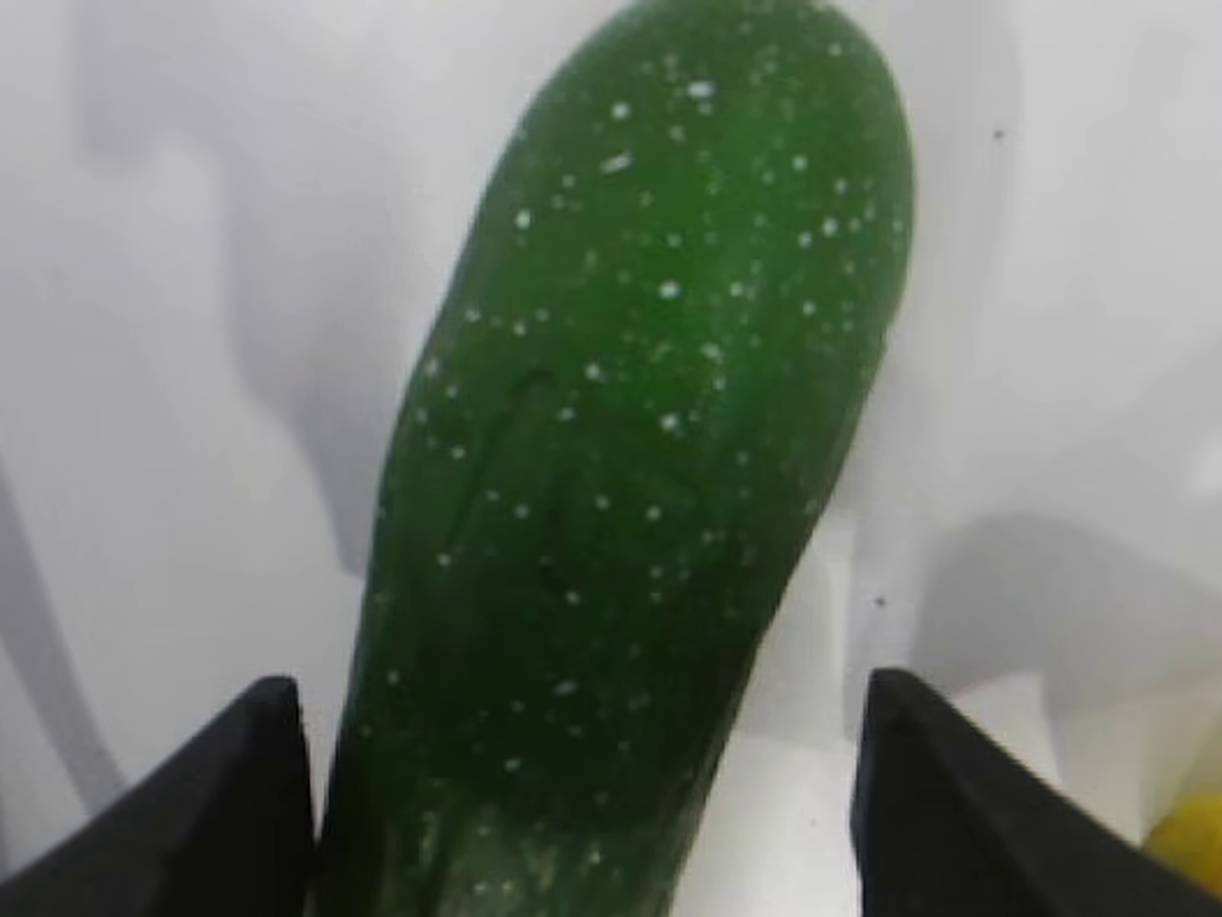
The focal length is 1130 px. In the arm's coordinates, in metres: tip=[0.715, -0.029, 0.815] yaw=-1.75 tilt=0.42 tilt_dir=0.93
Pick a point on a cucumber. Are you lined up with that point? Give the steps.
Cucumber: pixel (630, 533)
Where the gripper would land: (575, 752)
Offset right in the image ≈ 0.011 m
Offset up in the image ≈ 0.029 m
Image right, in the arm's axes = (cos(yaw), sin(yaw)) = (cos(-1.75), sin(-1.75)) = (-0.178, -0.984)
Image up, in the arm's axes = (-sin(yaw), cos(yaw)) = (0.984, -0.178)
Move = offset right × image right + offset up × image up = 0.011 × (-0.178, -0.984) + 0.029 × (0.984, -0.178) = (0.027, -0.016) m
Target = tip + move = (0.715, -0.029) + (0.027, -0.016) = (0.742, -0.045) m
Distance to move = √(0.027² + (-0.016)²) = 0.031 m
Lined up (within 0.02 m)? 0.031 ≥ 0.02, so no
